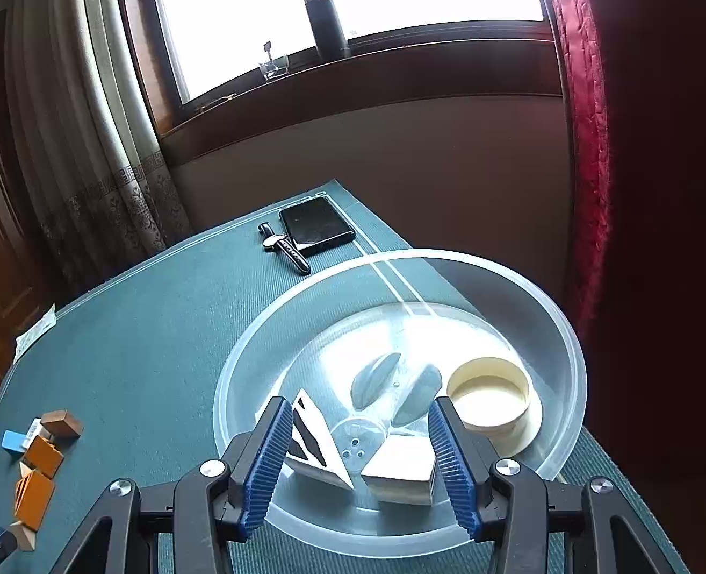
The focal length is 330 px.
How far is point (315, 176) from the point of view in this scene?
73.4 cm

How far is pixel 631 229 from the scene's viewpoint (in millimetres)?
296

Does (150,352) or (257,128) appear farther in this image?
(257,128)

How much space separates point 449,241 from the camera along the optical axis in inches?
28.05

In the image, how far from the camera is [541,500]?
57mm

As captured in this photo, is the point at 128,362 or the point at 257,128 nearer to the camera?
the point at 128,362

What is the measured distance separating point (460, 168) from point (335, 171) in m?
0.272

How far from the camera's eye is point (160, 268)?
0.483 m

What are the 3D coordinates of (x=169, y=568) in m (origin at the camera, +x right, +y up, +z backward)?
(-0.115, -0.166, -0.122)

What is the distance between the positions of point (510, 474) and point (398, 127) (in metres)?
0.654

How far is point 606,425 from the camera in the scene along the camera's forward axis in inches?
17.66

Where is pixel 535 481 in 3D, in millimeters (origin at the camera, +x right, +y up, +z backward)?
(46, -48, -63)

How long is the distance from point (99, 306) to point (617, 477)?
67.1 cm

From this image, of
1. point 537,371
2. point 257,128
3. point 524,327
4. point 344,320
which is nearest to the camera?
point 537,371

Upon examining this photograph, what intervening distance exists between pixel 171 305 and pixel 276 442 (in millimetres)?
345

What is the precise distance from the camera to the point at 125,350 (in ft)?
1.057

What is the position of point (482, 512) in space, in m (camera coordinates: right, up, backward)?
(0.031, -0.054, -0.062)

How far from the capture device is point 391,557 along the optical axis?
0.097m

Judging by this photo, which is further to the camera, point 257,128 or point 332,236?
point 257,128

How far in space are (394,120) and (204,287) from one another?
1.559ft

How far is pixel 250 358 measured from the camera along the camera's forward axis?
0.226m

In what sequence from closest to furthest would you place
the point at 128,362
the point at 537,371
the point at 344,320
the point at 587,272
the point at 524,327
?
the point at 537,371, the point at 524,327, the point at 344,320, the point at 128,362, the point at 587,272

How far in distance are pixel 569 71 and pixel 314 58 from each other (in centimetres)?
52.5
